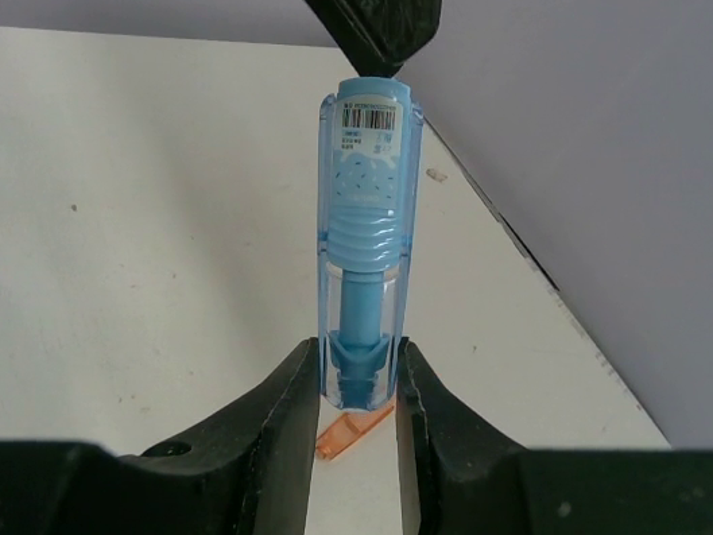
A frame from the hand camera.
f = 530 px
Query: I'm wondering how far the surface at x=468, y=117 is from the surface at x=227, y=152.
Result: 367mm
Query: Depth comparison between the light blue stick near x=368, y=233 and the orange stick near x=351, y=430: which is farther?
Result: the orange stick
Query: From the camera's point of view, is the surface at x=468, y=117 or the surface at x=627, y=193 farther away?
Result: the surface at x=468, y=117
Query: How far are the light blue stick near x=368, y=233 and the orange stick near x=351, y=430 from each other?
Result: 338mm
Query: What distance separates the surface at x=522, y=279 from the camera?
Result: 661mm
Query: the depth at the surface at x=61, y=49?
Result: 587mm
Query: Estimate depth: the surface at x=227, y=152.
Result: 590mm
